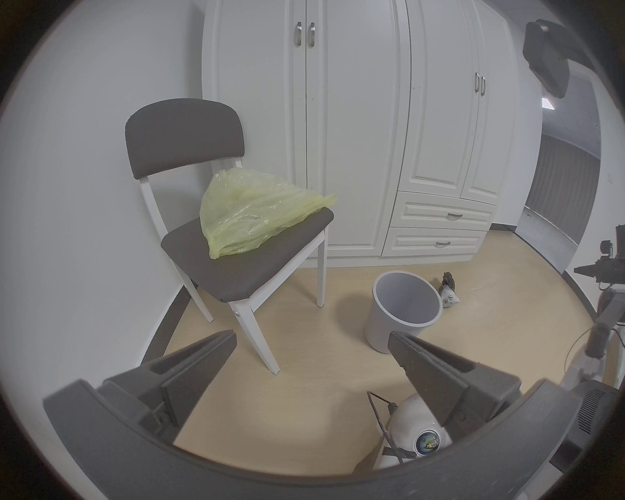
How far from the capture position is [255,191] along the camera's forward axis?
0.432 meters

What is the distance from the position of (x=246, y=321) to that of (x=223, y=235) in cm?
16.0

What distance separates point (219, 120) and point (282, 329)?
2.579 ft

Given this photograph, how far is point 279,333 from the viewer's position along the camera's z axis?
0.615 m

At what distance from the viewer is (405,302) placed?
58.6cm

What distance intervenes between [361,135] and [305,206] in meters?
0.412

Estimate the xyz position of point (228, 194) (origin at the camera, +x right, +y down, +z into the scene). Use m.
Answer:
(-0.205, -0.137, 0.378)

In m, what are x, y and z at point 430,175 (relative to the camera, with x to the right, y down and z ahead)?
(0.540, -0.343, 0.630)

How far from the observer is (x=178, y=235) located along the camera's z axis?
0.362m

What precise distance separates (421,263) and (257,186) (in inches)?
39.72

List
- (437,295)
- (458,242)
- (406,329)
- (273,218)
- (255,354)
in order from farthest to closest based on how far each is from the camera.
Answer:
(458,242), (255,354), (437,295), (406,329), (273,218)

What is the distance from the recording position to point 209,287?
0.229 meters

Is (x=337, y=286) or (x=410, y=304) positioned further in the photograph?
(x=337, y=286)

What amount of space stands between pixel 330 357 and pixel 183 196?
0.951 metres

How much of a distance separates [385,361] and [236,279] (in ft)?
1.914

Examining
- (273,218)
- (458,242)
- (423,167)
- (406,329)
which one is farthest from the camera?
(458,242)

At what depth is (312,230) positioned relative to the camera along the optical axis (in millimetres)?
387

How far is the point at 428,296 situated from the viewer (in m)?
0.494

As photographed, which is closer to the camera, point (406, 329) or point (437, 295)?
point (406, 329)

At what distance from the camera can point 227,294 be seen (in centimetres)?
22.3

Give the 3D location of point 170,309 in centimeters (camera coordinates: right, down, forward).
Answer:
(-62.2, 25.6, 57.9)

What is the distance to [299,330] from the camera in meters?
0.628

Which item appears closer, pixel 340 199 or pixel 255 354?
pixel 255 354
